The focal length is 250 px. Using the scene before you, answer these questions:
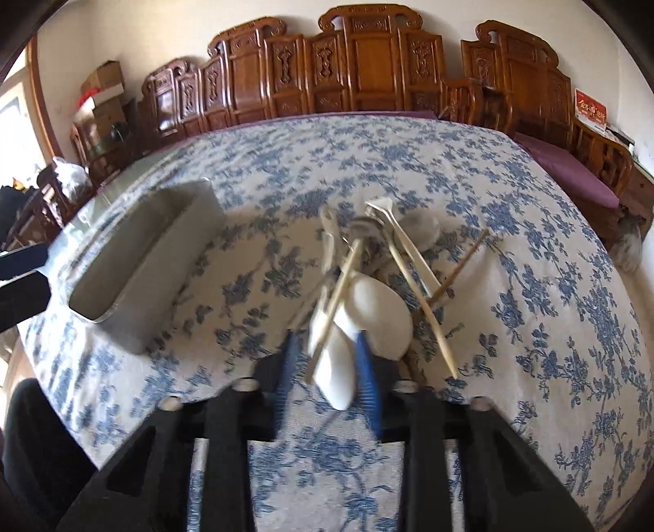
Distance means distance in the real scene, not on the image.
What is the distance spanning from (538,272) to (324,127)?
1.739 feet

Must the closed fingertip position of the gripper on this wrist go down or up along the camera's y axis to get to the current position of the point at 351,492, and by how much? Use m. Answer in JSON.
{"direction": "down", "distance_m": 0.084}

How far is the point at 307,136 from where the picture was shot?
1.583 ft

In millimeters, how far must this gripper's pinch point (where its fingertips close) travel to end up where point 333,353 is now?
9

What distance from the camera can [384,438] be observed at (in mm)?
63

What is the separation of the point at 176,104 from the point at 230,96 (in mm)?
483

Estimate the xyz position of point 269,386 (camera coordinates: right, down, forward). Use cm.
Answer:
(-1.9, 3.8, 7.9)

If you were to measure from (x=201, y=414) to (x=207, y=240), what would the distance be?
9.17 inches

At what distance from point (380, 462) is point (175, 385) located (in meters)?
0.154

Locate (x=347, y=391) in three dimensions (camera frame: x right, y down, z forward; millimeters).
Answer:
(12, 64, 130)

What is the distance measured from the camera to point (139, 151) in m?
1.377

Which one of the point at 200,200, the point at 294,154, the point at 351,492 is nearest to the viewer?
the point at 351,492

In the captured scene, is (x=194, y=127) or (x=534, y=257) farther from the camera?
(x=194, y=127)

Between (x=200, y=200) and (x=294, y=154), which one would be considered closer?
(x=200, y=200)

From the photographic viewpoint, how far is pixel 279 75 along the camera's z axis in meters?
1.018

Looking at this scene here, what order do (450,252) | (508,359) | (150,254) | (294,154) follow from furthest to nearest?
(294,154)
(450,252)
(150,254)
(508,359)

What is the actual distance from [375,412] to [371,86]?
134.6cm

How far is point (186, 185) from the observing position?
278mm

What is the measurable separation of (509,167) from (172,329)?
0.547m

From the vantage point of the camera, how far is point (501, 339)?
0.488 ft

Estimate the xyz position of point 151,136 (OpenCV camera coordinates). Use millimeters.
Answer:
(-1347, -1076, 1373)

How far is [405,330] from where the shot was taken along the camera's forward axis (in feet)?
0.476

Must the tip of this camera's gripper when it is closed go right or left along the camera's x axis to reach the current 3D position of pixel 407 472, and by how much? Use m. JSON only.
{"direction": "right", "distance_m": 0.019}

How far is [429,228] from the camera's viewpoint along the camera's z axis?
0.224m

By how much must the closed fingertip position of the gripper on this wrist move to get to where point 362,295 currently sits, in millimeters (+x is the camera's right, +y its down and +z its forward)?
(21, -25, 24)

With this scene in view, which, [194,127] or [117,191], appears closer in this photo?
[117,191]

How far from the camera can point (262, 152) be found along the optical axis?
446mm
